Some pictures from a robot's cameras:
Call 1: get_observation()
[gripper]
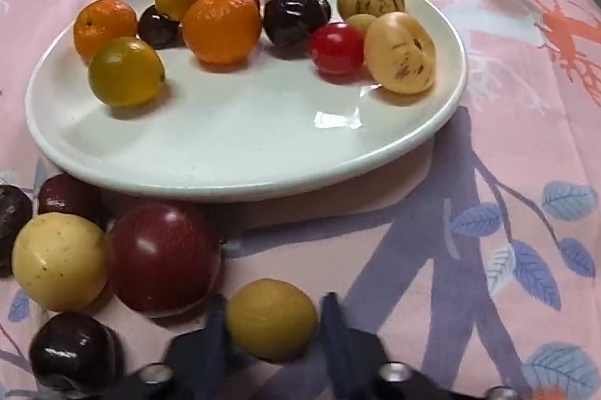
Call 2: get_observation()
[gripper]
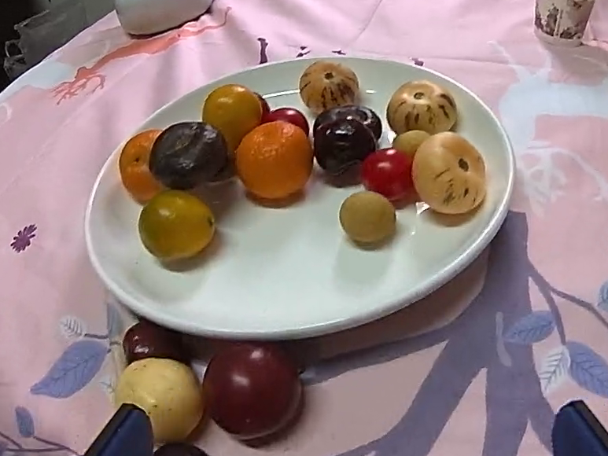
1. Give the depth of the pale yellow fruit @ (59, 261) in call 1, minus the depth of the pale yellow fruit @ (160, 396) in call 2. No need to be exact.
-3 in
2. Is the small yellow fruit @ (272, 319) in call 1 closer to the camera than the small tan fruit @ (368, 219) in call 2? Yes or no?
Yes
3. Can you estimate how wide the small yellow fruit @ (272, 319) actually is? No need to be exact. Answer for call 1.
~1 in
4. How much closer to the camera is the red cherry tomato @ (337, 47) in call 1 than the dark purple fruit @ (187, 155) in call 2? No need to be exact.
3 in
